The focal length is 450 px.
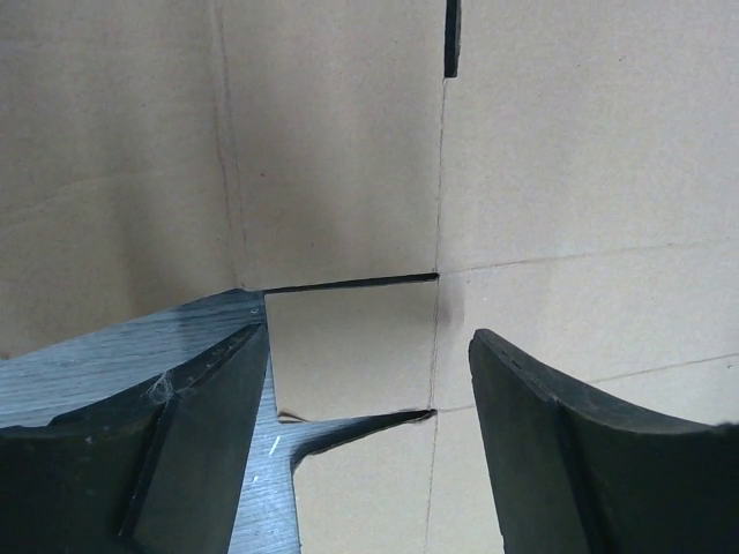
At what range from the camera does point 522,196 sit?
6.09 inches

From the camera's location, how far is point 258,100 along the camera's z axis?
0.395 ft

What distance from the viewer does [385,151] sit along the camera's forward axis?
13.5cm

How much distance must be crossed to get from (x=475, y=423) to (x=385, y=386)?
0.155 feet

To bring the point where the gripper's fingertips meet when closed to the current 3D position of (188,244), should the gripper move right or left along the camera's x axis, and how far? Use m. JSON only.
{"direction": "left", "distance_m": 0.049}

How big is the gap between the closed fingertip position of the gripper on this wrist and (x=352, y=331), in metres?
0.008

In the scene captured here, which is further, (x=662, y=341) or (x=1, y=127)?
(x=662, y=341)

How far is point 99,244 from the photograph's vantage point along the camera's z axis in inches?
4.58

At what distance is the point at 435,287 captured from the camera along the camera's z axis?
0.158 meters

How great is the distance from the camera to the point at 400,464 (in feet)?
0.618

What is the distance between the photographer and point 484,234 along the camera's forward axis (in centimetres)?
15.6

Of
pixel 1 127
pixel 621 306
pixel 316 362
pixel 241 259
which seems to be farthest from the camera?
pixel 621 306

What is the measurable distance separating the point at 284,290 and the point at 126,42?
77 mm

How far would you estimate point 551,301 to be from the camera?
173 mm

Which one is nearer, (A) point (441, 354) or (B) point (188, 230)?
(B) point (188, 230)

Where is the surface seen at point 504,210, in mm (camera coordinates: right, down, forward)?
(46, -23, 154)

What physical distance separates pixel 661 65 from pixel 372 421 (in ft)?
0.540

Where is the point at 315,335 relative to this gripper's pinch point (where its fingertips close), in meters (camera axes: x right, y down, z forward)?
(-0.016, 0.002, 0.004)

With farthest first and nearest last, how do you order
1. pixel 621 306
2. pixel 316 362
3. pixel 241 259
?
pixel 621 306 → pixel 316 362 → pixel 241 259

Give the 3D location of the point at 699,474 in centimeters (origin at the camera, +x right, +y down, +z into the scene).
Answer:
(3.6, 2.2, 4.9)

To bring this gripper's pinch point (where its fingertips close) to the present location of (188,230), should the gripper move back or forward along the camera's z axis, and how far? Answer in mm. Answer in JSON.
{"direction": "back", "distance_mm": 24}

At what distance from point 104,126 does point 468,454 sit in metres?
0.177

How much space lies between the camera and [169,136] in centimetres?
11.6

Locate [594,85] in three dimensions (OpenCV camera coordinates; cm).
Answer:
(7.4, -6.4, 14.8)

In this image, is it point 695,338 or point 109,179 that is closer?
point 109,179

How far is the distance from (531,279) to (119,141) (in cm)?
13.9

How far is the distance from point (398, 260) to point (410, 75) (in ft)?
0.184
